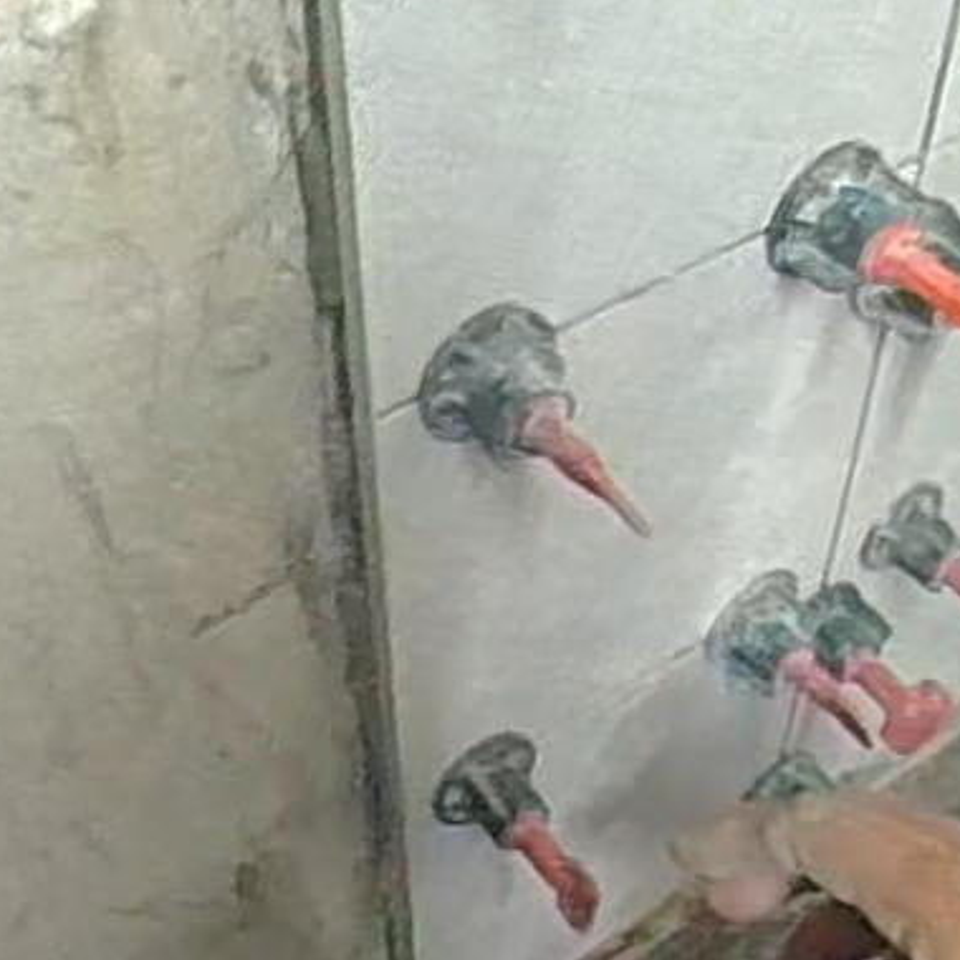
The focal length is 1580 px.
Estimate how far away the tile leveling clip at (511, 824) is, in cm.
41.1
